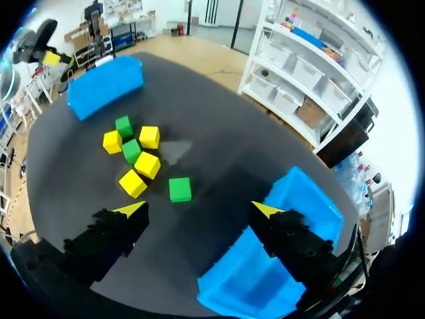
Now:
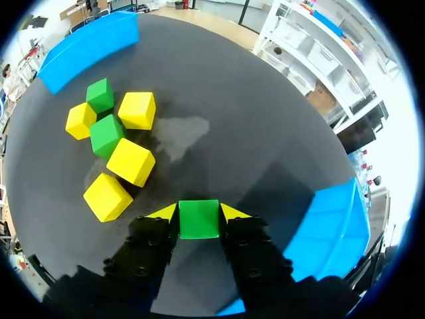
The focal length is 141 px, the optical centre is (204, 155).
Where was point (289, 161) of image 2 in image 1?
[246, 163]
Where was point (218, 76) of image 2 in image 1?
[199, 112]
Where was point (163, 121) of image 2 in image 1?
[164, 143]
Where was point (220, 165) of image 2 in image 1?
[197, 167]
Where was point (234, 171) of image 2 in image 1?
[206, 170]
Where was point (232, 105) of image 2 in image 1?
[206, 131]
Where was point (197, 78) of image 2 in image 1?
[185, 115]
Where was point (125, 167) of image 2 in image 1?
[145, 166]
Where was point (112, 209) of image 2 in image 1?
[136, 187]
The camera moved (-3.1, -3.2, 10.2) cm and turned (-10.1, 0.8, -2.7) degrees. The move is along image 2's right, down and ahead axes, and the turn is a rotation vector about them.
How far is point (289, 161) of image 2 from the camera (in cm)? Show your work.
In image 1: (246, 163)
Lens distortion: too large to triangulate
Estimated depth: about 15.1 cm
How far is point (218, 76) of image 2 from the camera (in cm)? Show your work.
In image 1: (199, 112)
Lens distortion: too large to triangulate
Estimated depth: about 18.1 cm
